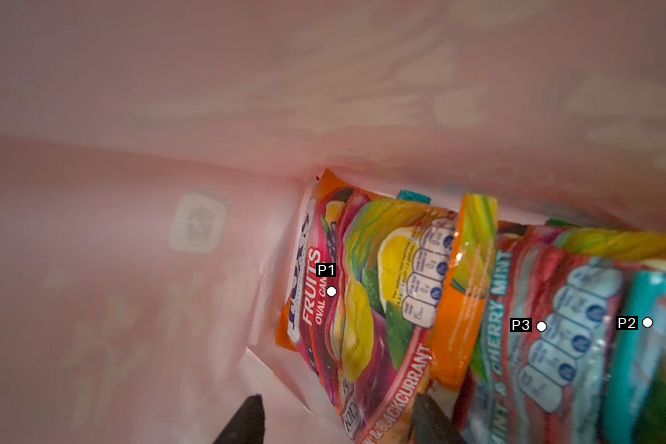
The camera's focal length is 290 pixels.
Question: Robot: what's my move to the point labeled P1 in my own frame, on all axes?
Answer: left by 1 millimetre, then up by 3 millimetres, then forward by 60 millimetres

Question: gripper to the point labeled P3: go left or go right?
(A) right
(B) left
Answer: (A) right

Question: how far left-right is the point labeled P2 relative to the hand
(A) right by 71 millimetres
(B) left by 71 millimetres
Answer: (A) right by 71 millimetres

